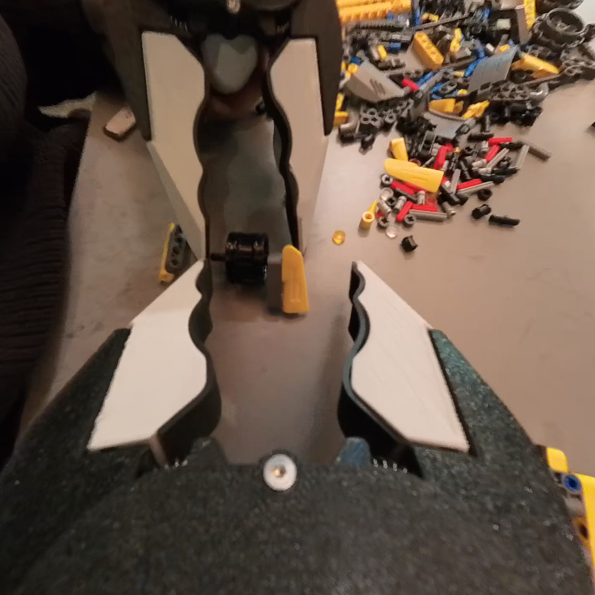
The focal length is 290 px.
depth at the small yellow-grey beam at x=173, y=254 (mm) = 165
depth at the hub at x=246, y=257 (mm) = 152
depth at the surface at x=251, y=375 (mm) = 158
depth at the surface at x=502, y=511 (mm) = 53
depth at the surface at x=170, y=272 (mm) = 165
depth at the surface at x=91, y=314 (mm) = 169
